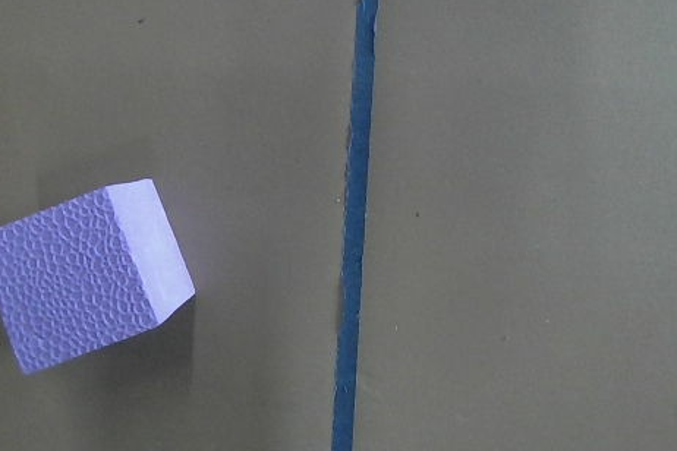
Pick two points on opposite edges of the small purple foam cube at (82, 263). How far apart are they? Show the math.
True size ≈ 6.0 cm
Edge pixels: (60, 205), (112, 342)
Size in the image = √((112 − 60)² + (342 − 205)²) = 147 px
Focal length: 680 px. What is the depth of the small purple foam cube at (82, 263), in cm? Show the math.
Distance = focal length × true size ÷ size in the image = 680 × 6.0 ÷ 147 = 27.8 cm
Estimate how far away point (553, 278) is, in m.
0.33
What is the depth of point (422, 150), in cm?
32.9
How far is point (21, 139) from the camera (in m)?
0.34
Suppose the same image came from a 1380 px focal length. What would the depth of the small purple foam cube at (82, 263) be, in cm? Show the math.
Distance = focal length × true size ÷ size in the image = 1380 × 6.0 ÷ 147 = 56.3 cm
